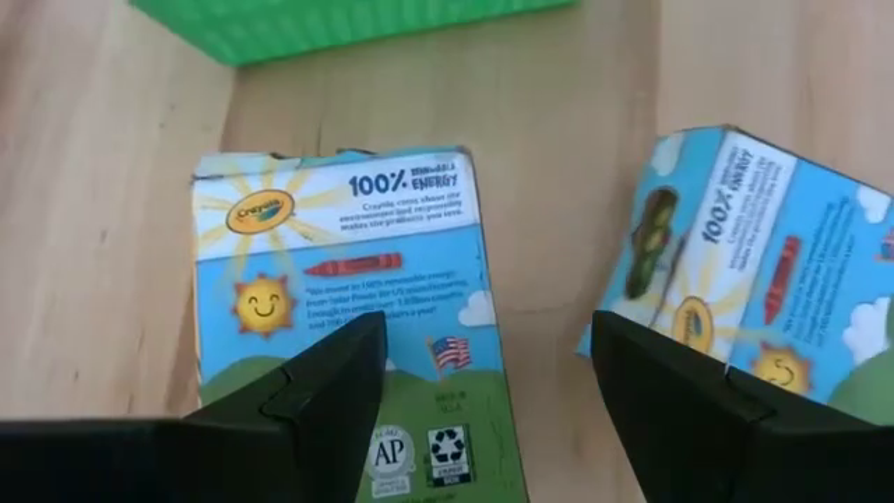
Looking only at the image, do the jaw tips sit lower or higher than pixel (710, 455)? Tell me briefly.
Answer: The jaw tips are higher in the image.
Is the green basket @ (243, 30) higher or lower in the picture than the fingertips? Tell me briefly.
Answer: In the picture, the green basket @ (243, 30) appears higher than the fingertips.
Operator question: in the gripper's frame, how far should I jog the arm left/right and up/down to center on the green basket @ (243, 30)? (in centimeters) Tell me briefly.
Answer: Shift 6.9 cm to the left and 7.2 cm up.
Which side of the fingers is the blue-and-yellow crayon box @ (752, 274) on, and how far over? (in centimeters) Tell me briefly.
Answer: Something like 6.6 cm to the right.
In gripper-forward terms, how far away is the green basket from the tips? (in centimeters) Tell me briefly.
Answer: 4.5 cm along the approach axis.
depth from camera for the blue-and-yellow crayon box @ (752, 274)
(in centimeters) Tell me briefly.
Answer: Around 11.3 cm.
